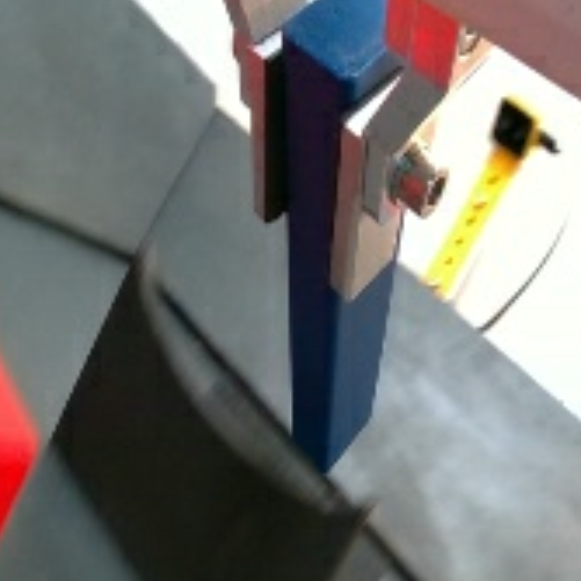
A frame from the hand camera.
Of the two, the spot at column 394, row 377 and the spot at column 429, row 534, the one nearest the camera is the spot at column 429, row 534.
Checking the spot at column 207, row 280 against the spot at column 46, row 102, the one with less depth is the spot at column 46, row 102.
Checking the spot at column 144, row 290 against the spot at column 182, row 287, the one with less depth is the spot at column 144, row 290.
